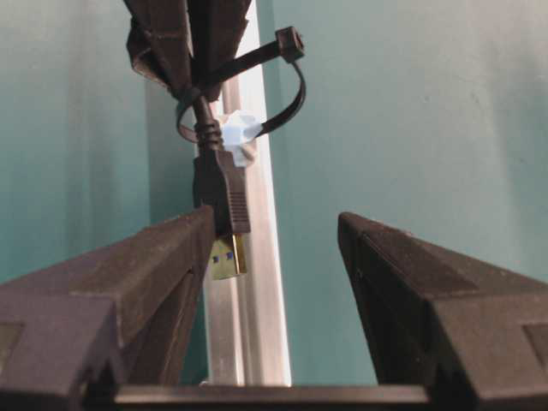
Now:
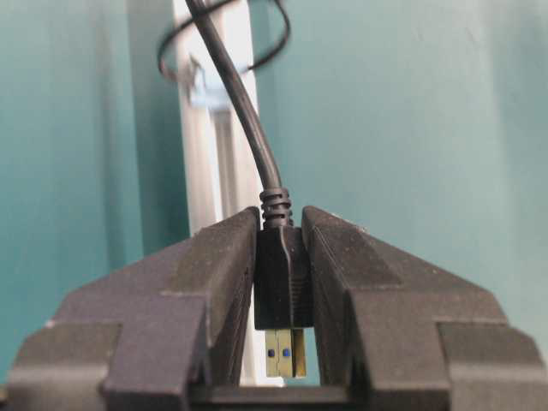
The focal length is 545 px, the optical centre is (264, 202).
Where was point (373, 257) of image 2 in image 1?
on the gripper
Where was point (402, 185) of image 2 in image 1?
hidden
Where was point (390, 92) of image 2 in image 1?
[401, 154]
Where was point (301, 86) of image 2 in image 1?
[314, 150]
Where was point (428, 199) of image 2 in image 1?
hidden
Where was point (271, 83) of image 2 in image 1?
[284, 147]
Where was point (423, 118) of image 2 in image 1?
[434, 178]
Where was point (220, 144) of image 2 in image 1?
hidden
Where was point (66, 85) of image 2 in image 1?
[85, 152]
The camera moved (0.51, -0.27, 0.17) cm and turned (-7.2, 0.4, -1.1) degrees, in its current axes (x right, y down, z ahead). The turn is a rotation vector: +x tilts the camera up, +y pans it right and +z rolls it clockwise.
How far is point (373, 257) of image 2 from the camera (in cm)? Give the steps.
Match in image 1: it moves with the camera, so can't triangulate
Depth by eye ≈ 9.8 cm
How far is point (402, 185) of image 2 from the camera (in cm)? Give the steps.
Match in image 1: hidden, so can't triangulate
Depth by eye ≈ 24.5 cm
